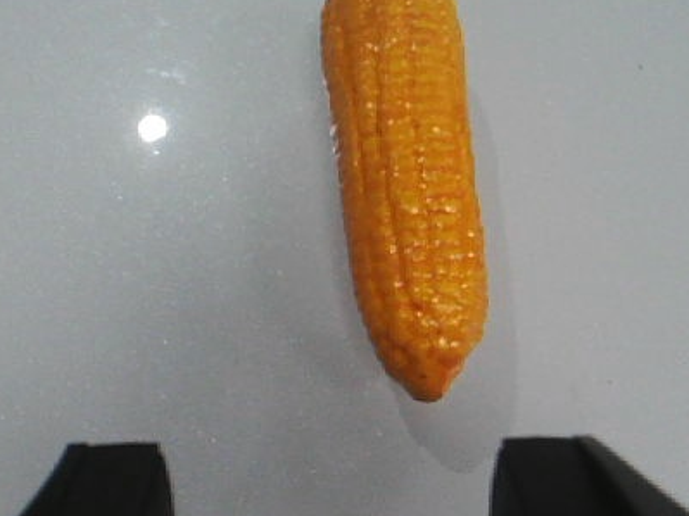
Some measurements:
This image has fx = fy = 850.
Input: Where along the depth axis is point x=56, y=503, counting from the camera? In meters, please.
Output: 0.097 m from the camera.
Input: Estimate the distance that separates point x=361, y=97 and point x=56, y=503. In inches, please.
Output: Around 6.8 in, point to point.
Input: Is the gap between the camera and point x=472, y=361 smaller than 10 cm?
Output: No.
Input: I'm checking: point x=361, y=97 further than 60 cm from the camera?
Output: No.
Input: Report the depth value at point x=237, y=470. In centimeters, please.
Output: Close to 25.2 cm.
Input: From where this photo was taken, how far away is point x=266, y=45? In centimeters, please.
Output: 30.6 cm, roughly.
